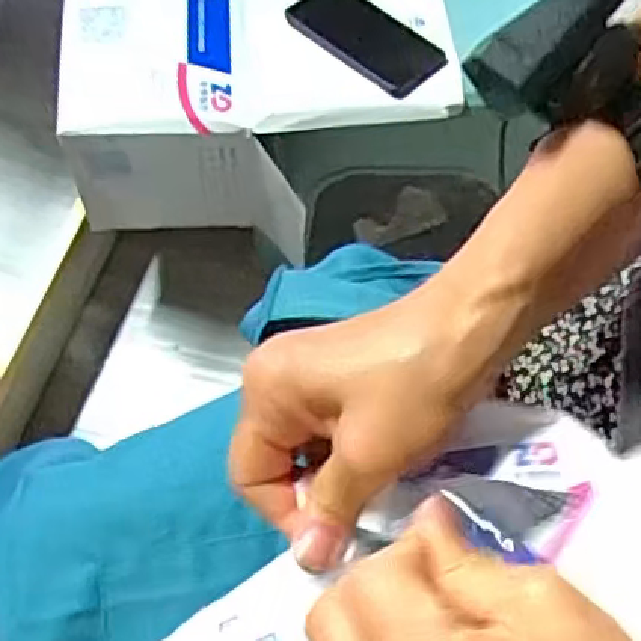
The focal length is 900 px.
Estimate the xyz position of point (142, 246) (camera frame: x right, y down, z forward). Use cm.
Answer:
(-20.7, -8.7, 106.7)

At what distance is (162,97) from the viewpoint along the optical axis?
829 mm

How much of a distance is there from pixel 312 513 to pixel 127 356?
2.514 ft

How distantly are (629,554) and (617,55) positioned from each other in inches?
7.09

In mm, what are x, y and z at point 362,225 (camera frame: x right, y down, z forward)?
(53, -118, 1112)

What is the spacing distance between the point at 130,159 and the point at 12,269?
0.222 metres

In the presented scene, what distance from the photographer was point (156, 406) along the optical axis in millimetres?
1039

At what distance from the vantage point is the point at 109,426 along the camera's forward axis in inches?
40.84

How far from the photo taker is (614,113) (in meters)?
0.331

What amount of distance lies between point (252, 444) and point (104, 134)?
1.799 ft

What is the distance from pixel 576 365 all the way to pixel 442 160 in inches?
19.52

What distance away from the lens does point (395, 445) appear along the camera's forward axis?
12.46 inches

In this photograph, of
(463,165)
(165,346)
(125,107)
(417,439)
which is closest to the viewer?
(417,439)

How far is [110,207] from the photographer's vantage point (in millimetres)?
933

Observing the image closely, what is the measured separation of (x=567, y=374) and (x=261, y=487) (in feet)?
0.578

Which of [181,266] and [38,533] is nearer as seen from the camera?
[38,533]

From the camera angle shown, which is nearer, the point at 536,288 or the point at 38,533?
the point at 536,288

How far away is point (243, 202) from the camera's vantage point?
93.5cm

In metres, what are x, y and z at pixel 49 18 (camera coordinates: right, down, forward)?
(-0.318, -0.355, 1.078)

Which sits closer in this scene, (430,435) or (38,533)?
(430,435)

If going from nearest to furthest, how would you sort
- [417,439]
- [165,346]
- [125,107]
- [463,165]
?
[417,439] < [125,107] < [463,165] < [165,346]

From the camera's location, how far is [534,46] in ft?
1.080

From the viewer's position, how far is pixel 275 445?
34.2 cm
